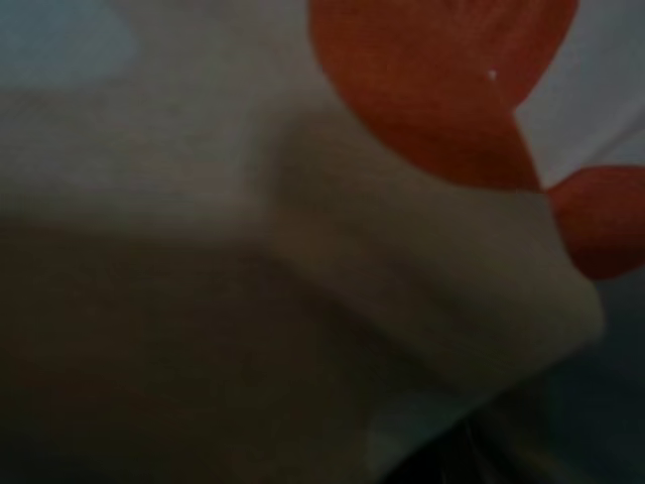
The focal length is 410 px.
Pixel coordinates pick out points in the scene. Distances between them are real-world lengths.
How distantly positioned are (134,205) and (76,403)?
3.4 cm

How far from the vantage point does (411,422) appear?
64 millimetres

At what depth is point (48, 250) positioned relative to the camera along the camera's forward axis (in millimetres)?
61

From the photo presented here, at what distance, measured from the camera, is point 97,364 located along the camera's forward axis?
6.4 centimetres

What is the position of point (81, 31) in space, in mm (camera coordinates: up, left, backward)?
(37, 43, -71)

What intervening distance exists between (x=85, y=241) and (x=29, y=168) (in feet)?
0.056

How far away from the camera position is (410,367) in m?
0.067

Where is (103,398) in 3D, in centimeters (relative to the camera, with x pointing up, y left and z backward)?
(-2.4, 3.4, -6.3)

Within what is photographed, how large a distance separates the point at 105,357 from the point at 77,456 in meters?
0.014

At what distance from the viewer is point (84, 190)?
0.238ft

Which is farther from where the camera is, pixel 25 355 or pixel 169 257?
pixel 169 257

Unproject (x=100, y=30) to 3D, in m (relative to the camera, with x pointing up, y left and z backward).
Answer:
(0.038, 0.040, -0.072)

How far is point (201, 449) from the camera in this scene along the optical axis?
6.7cm

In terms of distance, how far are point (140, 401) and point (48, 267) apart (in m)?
0.025

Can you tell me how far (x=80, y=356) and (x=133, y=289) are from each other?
14mm

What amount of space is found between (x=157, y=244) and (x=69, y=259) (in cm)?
1.5

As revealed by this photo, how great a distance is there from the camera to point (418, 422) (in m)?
0.064

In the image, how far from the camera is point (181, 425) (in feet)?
0.220

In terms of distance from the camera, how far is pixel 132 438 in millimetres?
64
